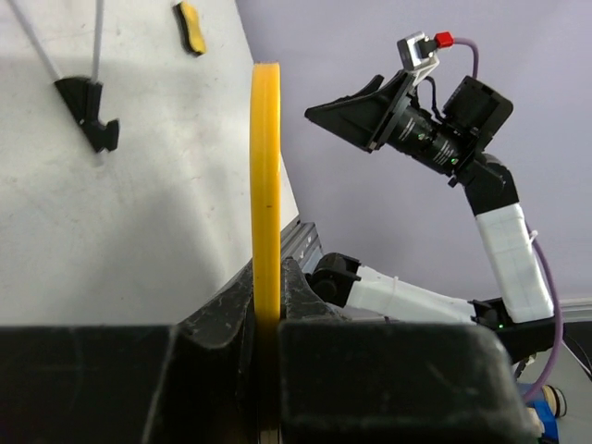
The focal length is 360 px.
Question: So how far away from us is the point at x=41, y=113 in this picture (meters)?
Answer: 0.315 m

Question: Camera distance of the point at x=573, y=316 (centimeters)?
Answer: 77.7 cm

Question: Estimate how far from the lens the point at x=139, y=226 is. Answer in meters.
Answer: 0.394 m

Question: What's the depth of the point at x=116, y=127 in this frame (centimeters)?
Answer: 35.0 cm

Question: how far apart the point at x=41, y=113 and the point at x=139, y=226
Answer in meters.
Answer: 0.138 m

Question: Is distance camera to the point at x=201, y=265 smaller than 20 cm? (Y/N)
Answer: N

